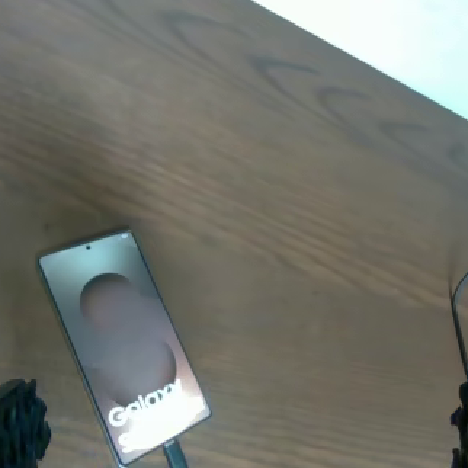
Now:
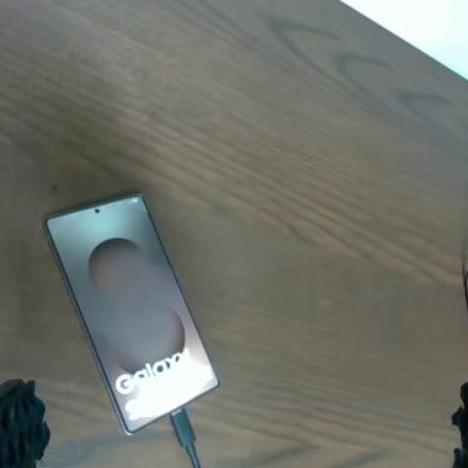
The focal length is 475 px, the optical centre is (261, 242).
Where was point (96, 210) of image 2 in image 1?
[87, 246]
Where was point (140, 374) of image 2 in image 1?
[132, 406]
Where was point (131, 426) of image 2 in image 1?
[124, 459]
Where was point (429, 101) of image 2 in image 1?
[409, 129]
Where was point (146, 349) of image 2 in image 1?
[138, 381]
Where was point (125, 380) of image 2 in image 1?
[118, 412]
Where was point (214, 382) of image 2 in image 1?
[206, 413]
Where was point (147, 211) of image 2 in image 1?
[137, 246]
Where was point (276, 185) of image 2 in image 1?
[263, 216]
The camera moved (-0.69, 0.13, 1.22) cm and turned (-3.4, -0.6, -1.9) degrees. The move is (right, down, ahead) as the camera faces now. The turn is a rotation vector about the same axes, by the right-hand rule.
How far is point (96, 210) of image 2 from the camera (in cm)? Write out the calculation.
Same point in image 1: (87, 246)
Lens distortion: small
Corrected for the turn = (87, 246) rotated by (3.4, 0.6, 1.9) degrees = (93, 212)
Parallax in x = 93 - 96 = -3 px, too small to triangulate
Depth by eye ≈ 35.0 cm
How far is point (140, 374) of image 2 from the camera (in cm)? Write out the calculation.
Same point in image 1: (132, 406)
Lens distortion: small
Corrected for the turn = (132, 406) rotated by (3.4, 0.6, 1.9) degrees = (135, 370)
Parallax in x = 135 - 140 = -5 px, too small to triangulate
Depth by eye ≈ 33.1 cm
